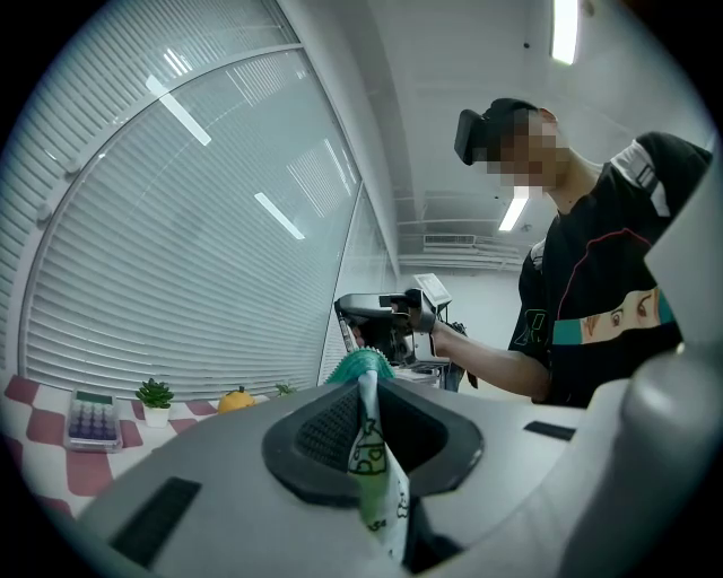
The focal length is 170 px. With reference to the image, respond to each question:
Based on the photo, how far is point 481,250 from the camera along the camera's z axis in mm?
2571

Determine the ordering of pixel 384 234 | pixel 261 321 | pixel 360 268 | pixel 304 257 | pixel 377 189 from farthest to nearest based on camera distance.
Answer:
pixel 384 234 → pixel 377 189 → pixel 360 268 → pixel 304 257 → pixel 261 321

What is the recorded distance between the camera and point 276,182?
554 millimetres

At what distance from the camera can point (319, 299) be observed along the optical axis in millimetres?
873

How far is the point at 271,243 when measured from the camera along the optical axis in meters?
0.578

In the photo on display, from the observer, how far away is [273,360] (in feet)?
1.971

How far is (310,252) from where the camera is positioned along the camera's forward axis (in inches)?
31.07

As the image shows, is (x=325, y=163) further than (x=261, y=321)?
Yes

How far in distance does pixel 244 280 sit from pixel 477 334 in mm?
3163

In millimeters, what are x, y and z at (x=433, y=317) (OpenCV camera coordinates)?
(105, 41, 241)

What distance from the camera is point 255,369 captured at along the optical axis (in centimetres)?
51.8

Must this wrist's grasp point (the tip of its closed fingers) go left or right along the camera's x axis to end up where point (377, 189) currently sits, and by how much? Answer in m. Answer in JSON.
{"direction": "right", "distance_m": 0.158}

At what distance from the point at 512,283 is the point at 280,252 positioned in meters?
3.716

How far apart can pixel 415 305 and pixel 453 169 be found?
2.534m

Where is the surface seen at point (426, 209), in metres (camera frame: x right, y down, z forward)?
(1.034, -1.320, 2.517)

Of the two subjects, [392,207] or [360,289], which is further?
[392,207]

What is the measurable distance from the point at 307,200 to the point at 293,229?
18.7 cm

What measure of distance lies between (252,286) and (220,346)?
21.6cm

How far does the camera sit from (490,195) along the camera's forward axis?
1993mm

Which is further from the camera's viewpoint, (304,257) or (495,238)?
(495,238)

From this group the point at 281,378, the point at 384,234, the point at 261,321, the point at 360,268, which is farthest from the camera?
the point at 384,234

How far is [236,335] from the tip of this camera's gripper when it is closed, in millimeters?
543

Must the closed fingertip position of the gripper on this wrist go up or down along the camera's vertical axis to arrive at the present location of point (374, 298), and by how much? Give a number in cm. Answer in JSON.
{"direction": "up", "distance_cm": 4.2}

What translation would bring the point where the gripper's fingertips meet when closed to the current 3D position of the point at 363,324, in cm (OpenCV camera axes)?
(-0.7, 0.2, 16.6)

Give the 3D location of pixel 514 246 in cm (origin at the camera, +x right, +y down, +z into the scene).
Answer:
(272.2, -79.1, 241.1)

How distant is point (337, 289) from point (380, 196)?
1.349 meters

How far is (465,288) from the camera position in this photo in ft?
9.335
